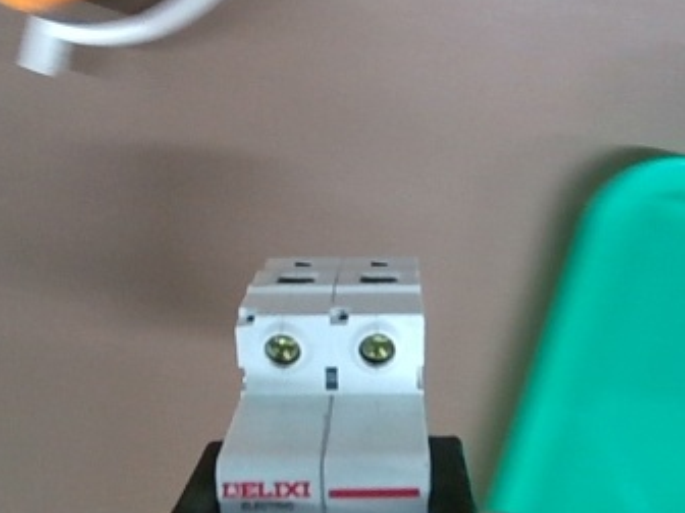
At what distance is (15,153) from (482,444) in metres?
0.249

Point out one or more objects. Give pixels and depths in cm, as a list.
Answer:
- breaker (331, 414): 14.8 cm

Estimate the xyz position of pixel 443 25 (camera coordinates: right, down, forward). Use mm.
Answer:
(41, -94, 313)

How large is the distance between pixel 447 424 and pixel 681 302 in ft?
0.402

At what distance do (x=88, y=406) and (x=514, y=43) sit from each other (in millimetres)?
252

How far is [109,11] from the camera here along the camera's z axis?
0.309 meters

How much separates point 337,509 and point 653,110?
0.253 metres

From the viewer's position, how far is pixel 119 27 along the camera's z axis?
30.1cm

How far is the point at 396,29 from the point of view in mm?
314

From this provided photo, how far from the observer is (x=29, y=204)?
0.343 metres

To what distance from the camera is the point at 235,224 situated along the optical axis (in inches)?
13.58

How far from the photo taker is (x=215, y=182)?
33.8 centimetres

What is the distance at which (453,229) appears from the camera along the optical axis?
34.5cm

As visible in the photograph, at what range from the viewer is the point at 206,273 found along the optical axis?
0.353 meters

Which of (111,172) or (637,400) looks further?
(637,400)

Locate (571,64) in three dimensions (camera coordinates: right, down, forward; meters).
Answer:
(0.095, -0.080, 0.318)

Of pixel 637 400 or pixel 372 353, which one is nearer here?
pixel 372 353

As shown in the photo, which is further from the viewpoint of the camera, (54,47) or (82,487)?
(82,487)
